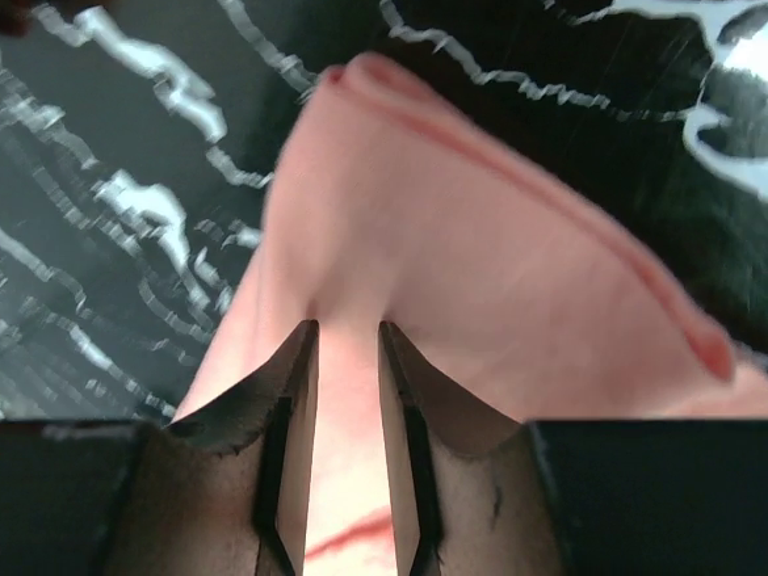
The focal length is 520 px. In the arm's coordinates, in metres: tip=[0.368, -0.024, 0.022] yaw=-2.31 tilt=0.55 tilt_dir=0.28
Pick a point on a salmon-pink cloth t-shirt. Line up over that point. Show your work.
Salmon-pink cloth t-shirt: pixel (405, 218)
Going straight down, the gripper lands at: (352, 326)
Gap right in the image ~ 0.015 m
Gap up in the image ~ 0.039 m
Image right, in the arm's axes = (cos(yaw), sin(yaw)) = (cos(-2.31), sin(-2.31)) = (-0.674, -0.739)
Image up, in the arm's axes = (-sin(yaw), cos(yaw)) = (0.739, -0.674)
Move = gap right * image right + gap up * image up = 0.015 * (-0.674, -0.739) + 0.039 * (0.739, -0.674) = (0.019, -0.037) m
Goal = tip + move = (0.368, -0.024) + (0.019, -0.037) = (0.387, -0.061) m
Length of the move = sqrt(0.019**2 + (-0.037)**2) = 0.042 m
Lined up to begin with (within 0.02 m)? 0.042 >= 0.02, so no
